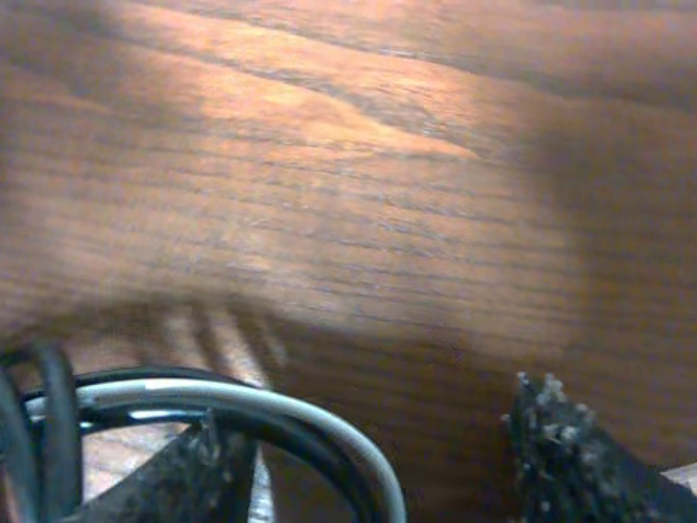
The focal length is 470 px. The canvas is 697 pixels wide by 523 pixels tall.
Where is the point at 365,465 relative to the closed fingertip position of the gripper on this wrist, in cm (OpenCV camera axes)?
(-0.1, 0.8, 0.4)

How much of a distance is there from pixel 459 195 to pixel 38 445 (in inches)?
4.17

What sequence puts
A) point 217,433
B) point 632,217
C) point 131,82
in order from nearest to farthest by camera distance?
point 217,433
point 632,217
point 131,82

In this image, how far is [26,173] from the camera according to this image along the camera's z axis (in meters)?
0.134

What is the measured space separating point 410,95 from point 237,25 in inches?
2.19

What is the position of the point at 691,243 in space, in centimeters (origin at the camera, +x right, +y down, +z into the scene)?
(7.7, -0.4, 10.1)

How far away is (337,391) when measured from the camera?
0.347 feet

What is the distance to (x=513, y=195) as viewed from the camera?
0.361 ft

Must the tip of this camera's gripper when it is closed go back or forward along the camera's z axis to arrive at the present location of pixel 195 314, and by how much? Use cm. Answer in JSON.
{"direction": "forward", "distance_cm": 2.1}

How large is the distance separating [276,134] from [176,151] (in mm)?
28

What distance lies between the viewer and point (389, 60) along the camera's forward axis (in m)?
0.125

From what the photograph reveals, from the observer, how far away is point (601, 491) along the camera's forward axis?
0.060 meters

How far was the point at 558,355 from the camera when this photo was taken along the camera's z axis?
100 mm

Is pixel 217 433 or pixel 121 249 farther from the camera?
pixel 121 249

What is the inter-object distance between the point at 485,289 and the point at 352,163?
45 mm

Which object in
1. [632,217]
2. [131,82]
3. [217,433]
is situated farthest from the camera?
[131,82]

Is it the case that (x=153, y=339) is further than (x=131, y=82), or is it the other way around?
(x=131, y=82)

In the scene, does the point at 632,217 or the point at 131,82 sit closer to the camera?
the point at 632,217

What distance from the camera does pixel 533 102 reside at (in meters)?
0.115

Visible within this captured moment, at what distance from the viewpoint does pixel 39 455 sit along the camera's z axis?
98 millimetres

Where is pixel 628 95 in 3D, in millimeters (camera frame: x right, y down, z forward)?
(69, -41, 112)

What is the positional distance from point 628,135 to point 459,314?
60 mm

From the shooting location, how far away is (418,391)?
0.103 m

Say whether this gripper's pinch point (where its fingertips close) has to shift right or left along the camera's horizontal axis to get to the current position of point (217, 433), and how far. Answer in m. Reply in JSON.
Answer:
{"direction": "left", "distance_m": 0.028}

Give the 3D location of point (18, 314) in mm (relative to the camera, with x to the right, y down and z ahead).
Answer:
(-84, 14, 124)

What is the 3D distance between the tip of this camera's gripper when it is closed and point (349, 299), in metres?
0.030
